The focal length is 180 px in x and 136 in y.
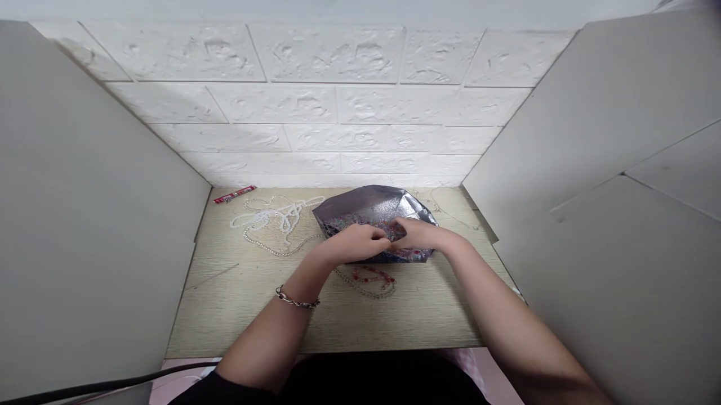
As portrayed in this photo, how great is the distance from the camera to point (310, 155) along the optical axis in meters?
0.394

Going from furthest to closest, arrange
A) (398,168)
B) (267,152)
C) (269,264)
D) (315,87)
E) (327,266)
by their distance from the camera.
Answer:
(398,168) > (267,152) > (269,264) > (315,87) > (327,266)

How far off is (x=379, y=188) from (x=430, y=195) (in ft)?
0.564

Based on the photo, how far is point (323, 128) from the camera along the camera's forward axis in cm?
33.9

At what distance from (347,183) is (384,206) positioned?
141mm

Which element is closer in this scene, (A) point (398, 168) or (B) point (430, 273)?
(B) point (430, 273)

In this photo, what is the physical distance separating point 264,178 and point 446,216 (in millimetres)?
460

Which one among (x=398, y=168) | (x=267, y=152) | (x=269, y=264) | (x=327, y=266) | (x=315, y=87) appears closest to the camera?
(x=327, y=266)

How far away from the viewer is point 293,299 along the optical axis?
199 millimetres

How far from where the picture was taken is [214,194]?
0.454m

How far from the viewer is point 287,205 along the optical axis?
42.3 cm

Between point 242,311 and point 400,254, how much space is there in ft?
0.872

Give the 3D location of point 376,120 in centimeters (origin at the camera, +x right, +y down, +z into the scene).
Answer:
(3.2, -19.9, 32.4)

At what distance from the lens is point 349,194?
1.173 ft

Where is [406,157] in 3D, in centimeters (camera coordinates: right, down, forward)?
(10.9, -13.8, 40.8)

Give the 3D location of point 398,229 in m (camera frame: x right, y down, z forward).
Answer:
(0.082, 0.070, 0.365)

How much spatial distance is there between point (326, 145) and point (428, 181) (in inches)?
11.34

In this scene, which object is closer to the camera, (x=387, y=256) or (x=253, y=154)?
(x=387, y=256)

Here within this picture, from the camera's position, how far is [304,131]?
1.128 feet

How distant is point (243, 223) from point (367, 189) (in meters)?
0.279

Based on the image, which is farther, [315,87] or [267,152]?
[267,152]

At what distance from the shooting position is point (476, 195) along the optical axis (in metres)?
0.411

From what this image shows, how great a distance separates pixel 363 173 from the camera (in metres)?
0.446
